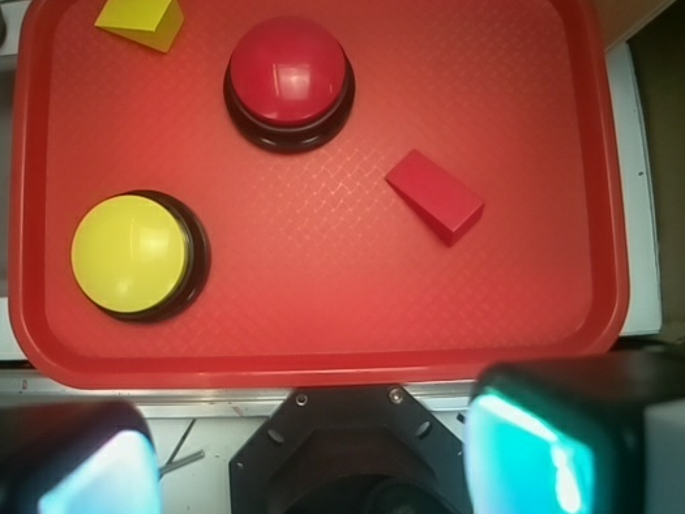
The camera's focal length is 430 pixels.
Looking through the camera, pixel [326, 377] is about twenty-seven centimetres away.
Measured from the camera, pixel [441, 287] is twenty-nine centimetres away.
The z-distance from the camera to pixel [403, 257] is twenty-nine centimetres.
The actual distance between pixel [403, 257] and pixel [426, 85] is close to twelve centimetres.
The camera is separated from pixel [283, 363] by twenty-eight centimetres.
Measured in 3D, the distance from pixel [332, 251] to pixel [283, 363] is eight centimetres.
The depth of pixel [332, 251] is twenty-nine centimetres.
